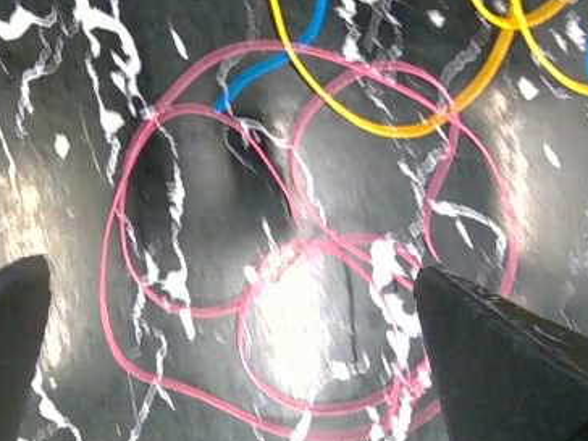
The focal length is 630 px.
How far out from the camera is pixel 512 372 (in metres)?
0.10

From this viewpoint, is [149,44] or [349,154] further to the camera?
[349,154]

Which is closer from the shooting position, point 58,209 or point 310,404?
point 58,209

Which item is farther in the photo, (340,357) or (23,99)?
(340,357)

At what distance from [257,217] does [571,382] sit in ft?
0.58

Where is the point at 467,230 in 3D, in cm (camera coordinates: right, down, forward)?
(7.2, 0.4, 27.1)

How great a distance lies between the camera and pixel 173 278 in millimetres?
251

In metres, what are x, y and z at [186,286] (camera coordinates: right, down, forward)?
(-0.044, 0.027, 0.253)

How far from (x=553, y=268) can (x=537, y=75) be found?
0.274 ft

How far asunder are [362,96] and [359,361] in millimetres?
111

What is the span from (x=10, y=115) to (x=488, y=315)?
18.9cm

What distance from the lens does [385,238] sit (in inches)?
10.42

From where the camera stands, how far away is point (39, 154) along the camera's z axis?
233 mm

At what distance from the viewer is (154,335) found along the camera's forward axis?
254 millimetres

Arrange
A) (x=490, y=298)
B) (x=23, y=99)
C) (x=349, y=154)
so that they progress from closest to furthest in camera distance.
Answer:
(x=490, y=298)
(x=23, y=99)
(x=349, y=154)

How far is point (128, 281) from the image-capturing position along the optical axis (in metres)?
0.25

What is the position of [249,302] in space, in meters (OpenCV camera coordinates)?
(-0.018, 0.034, 0.259)

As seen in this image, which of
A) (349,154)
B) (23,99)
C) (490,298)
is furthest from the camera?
(349,154)

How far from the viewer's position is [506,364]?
3.85 inches

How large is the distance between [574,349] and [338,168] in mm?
163

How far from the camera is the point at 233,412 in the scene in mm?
267

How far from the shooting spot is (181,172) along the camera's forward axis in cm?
24.4
